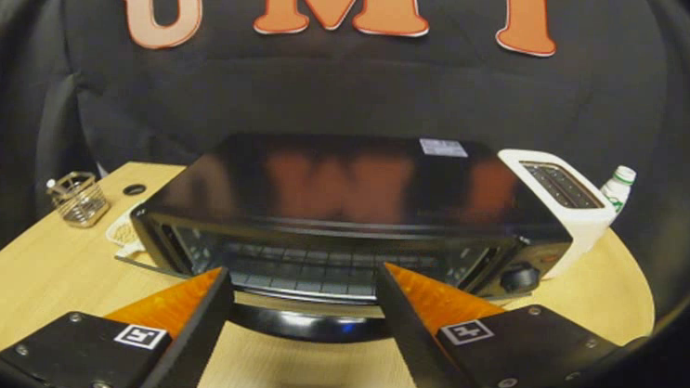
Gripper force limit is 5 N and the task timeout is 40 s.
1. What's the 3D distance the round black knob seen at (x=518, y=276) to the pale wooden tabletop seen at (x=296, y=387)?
~0.249 m
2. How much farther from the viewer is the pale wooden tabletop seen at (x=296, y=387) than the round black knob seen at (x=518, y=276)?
~0.035 m
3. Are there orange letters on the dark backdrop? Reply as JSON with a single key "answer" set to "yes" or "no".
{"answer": "yes"}
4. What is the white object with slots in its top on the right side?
It is a toaster.
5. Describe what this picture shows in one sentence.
A two-fingered gripper faces a black toaster oven on a wooden table, with a white toaster and a bottle to its right and a wire holder to its left.
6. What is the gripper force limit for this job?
The gripper force limit is 5 N.
